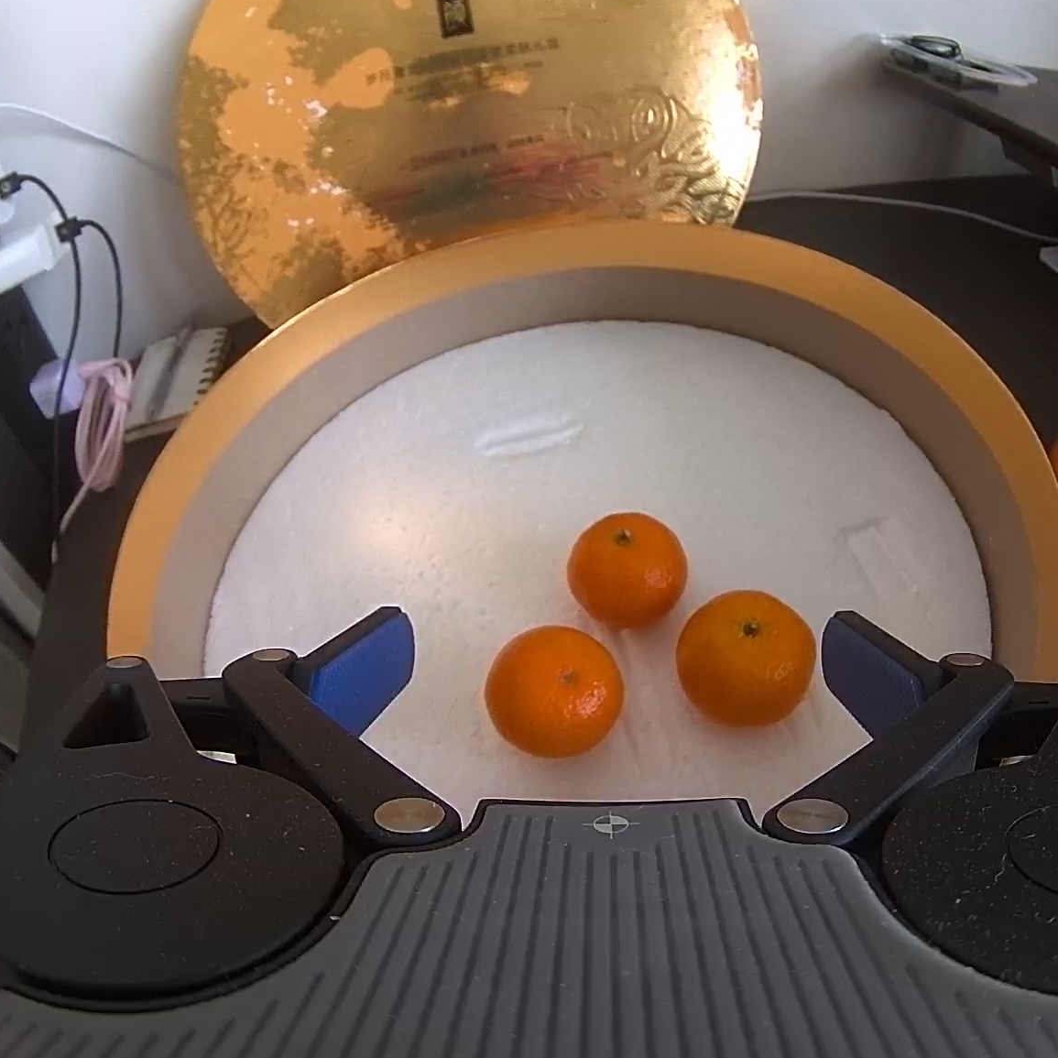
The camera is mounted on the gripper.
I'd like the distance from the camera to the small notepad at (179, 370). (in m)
roughly 0.418 m
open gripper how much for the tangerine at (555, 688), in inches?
roughly 1.7 in
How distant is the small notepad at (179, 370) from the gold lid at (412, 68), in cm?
roughly 27.0 cm
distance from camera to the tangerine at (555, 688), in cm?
roughly 20.5 cm
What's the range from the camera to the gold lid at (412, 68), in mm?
roughly 332 mm
